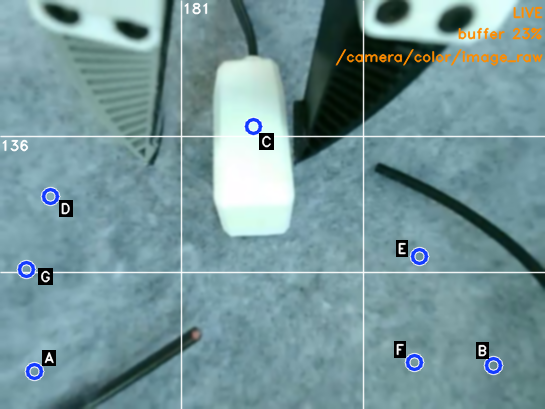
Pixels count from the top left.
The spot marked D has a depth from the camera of 125 millimeters.
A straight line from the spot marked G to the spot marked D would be 24 millimeters long.
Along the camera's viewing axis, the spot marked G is 116 millimeters out.
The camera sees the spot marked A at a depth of 105 millimeters.
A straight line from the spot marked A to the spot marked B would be 128 millimeters long.
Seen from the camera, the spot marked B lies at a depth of 110 millimeters.
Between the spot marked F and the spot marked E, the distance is 31 millimeters.
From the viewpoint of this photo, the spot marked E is 121 millimeters away.
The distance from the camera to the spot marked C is 106 millimeters.
